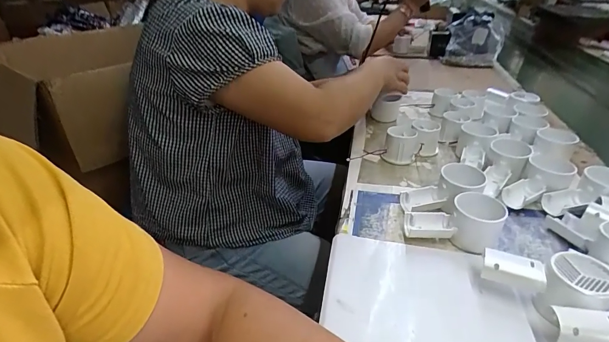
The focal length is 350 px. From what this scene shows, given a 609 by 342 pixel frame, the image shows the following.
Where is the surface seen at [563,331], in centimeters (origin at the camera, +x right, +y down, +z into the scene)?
(22.2, 13.8, 30.2)

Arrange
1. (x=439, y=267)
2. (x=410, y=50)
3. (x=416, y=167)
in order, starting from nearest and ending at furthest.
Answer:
(x=439, y=267) < (x=416, y=167) < (x=410, y=50)

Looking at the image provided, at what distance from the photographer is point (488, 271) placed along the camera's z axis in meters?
0.36

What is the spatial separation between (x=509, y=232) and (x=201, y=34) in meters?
0.51

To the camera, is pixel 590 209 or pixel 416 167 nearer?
pixel 590 209

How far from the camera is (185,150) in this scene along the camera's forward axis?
602mm

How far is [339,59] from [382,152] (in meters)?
0.70

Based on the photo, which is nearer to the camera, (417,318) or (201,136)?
(417,318)

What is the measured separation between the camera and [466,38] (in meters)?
1.14

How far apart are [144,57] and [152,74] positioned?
3.0 centimetres

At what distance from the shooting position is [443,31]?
3.843 feet

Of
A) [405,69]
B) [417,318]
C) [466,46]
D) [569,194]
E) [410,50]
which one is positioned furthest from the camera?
[410,50]

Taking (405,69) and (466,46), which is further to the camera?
(466,46)

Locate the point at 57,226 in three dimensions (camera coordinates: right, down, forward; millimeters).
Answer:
(-140, 32, 199)

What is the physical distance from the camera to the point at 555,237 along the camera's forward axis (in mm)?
453

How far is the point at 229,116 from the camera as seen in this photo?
586 mm

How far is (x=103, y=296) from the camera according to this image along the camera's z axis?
0.22 meters

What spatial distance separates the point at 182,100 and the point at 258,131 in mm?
132

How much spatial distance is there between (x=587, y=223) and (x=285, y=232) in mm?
466

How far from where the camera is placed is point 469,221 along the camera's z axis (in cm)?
43.2

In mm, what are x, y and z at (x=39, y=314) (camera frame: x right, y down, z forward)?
(-141, 76, 187)

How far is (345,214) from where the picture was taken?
0.49 metres

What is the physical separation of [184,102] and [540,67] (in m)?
2.04
